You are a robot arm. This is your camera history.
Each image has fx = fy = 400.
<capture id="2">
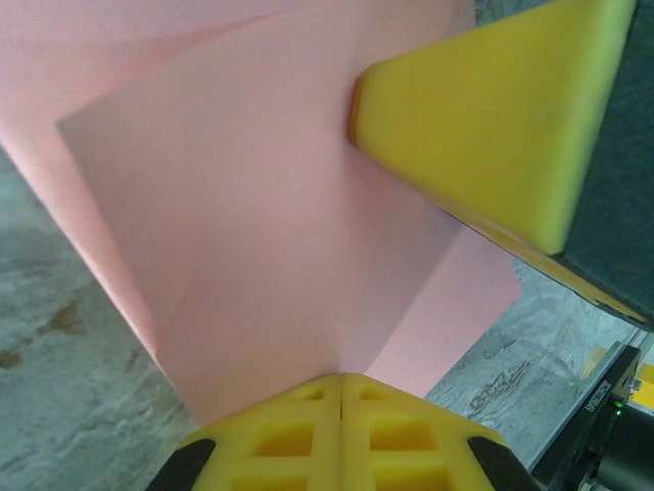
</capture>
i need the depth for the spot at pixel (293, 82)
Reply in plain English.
Looking through the camera, the spot at pixel (293, 82) is about 6.7 cm away.
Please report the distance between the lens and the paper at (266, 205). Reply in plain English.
The camera depth at the paper at (266, 205) is 6.9 cm.
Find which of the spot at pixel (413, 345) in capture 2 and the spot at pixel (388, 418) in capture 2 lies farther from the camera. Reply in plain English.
Seen from the camera, of the spot at pixel (413, 345) in capture 2 and the spot at pixel (388, 418) in capture 2 the further one is the spot at pixel (413, 345) in capture 2.
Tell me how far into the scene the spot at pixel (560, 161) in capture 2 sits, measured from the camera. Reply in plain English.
The spot at pixel (560, 161) in capture 2 lies at roughly 5.1 cm from the camera.
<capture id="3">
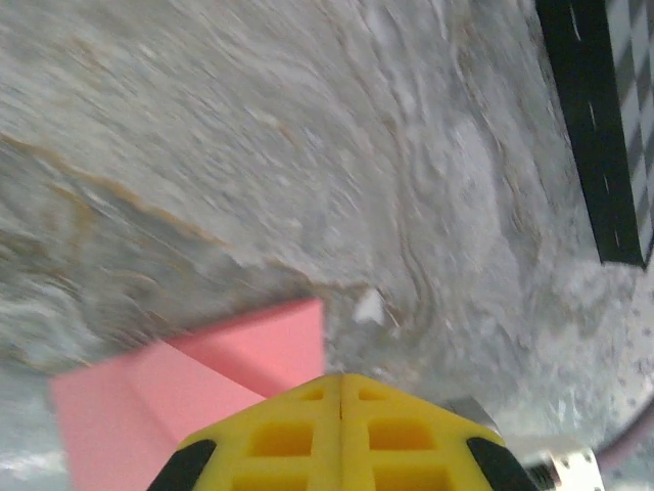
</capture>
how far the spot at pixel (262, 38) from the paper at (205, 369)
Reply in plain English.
The Euclidean distance from the spot at pixel (262, 38) to the paper at (205, 369) measures 12.2 cm.
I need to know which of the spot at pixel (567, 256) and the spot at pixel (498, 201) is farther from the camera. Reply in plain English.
From the camera's viewpoint, the farther of the spot at pixel (567, 256) and the spot at pixel (498, 201) is the spot at pixel (567, 256).
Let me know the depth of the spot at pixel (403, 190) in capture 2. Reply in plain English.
The distance between the camera and the spot at pixel (403, 190) in capture 2 comes out to 9.2 cm.
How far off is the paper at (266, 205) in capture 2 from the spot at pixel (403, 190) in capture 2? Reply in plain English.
The spot at pixel (403, 190) in capture 2 and the paper at (266, 205) in capture 2 sit about 3.7 cm from each other.
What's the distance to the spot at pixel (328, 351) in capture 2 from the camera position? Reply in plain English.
From the lens, the spot at pixel (328, 351) in capture 2 is about 8.9 cm away.
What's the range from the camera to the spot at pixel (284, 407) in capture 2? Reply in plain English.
The camera depth at the spot at pixel (284, 407) in capture 2 is 7.4 cm.
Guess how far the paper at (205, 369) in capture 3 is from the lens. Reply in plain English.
From the lens, the paper at (205, 369) in capture 3 is about 14.6 cm away.
